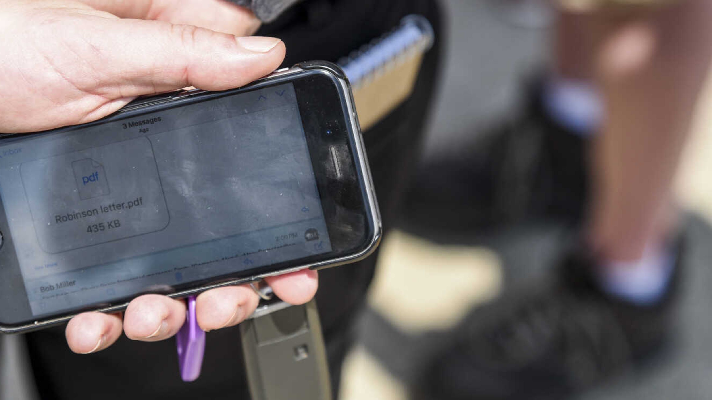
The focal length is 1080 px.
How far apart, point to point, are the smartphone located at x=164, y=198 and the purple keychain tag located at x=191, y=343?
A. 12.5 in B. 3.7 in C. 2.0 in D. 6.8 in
C.
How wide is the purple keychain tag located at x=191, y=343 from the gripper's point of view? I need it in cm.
1.0 cm
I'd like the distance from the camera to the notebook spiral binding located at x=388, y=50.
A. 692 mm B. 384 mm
B.
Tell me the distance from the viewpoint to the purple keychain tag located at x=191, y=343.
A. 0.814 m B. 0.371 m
B.
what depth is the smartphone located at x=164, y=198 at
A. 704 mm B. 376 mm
B.
